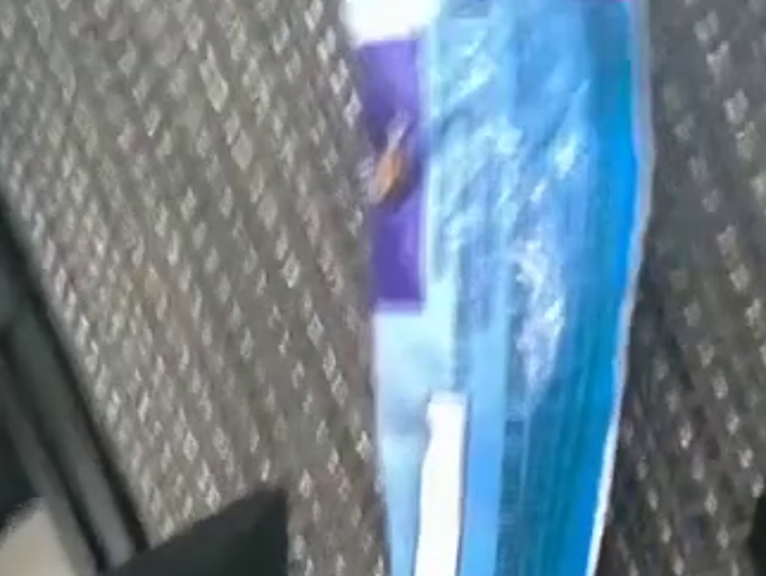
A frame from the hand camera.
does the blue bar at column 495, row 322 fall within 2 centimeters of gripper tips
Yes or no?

no

